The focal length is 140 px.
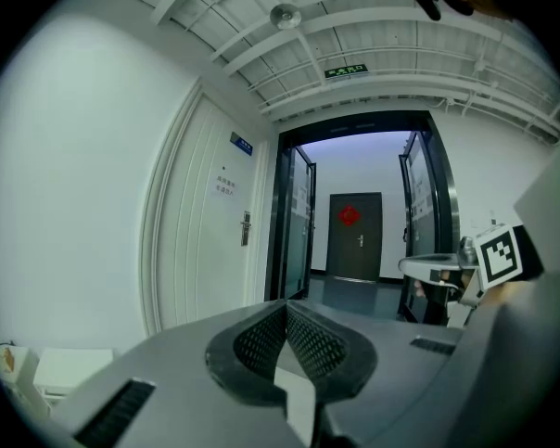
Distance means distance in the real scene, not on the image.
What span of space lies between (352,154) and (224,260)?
422.3 cm

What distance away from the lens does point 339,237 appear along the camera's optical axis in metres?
3.406

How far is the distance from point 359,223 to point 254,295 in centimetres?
307.6

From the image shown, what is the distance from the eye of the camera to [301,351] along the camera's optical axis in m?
0.074

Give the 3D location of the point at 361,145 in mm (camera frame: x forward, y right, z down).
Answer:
(3443, 2347, -2327)

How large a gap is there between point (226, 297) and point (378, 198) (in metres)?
3.804

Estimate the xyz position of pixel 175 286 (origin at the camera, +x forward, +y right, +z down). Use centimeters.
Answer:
(69.4, -63.6, 37.2)

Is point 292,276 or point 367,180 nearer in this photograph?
point 292,276

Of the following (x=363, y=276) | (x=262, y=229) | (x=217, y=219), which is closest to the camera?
(x=217, y=219)

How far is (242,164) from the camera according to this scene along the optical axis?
1179 millimetres

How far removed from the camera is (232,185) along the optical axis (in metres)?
1.096

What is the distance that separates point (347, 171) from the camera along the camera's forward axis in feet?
11.635

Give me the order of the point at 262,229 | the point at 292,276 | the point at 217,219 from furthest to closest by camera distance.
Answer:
the point at 292,276, the point at 262,229, the point at 217,219

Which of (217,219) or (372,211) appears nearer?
(217,219)

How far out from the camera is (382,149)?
3140 mm

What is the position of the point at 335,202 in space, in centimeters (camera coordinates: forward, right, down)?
(359.2, 148.1, -58.2)

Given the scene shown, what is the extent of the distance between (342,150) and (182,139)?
165.01 inches

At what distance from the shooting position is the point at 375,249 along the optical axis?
116.15 inches

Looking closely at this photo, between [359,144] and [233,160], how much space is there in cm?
404.1

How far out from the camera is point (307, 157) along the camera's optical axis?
1.971 meters

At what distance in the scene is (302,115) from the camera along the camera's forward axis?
5.084ft

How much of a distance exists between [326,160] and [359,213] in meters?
1.870
